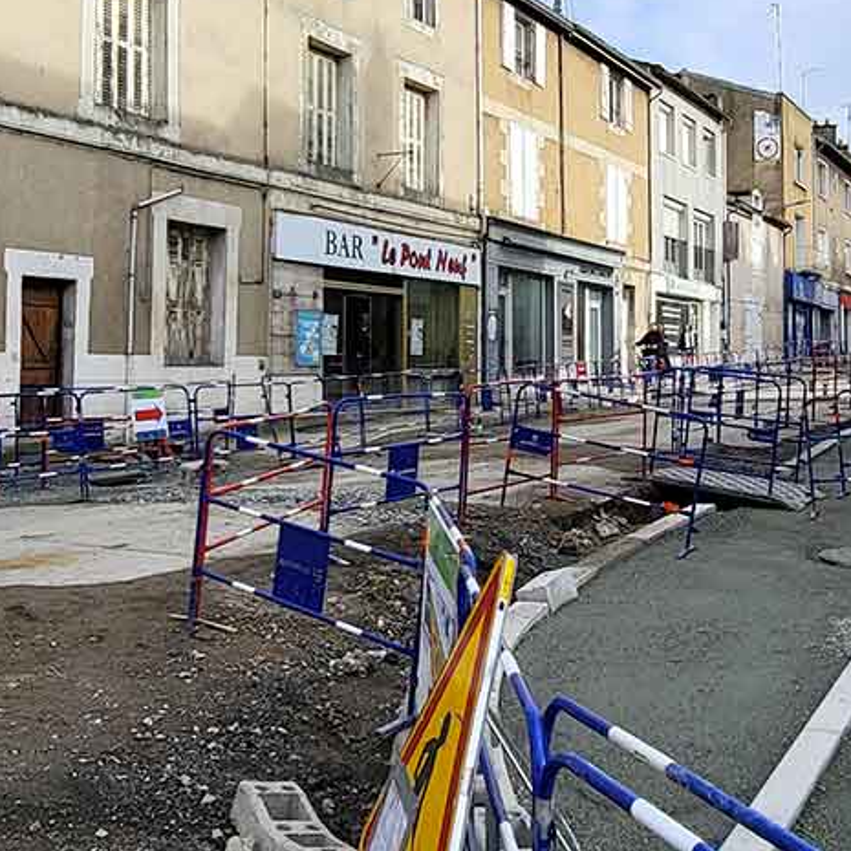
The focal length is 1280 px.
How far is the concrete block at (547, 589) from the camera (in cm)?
757.4
